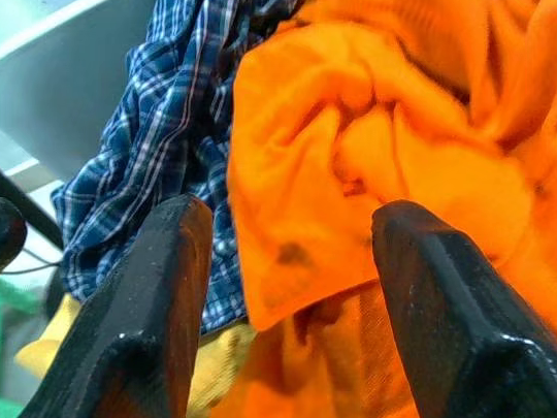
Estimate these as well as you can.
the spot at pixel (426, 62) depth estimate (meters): 0.174
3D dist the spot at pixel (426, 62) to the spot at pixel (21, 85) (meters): 0.286
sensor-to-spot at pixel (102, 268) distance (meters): 0.196
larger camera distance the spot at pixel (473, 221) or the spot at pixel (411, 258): spot at pixel (473, 221)
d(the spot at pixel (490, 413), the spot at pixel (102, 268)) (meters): 0.175
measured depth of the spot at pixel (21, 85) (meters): 0.303
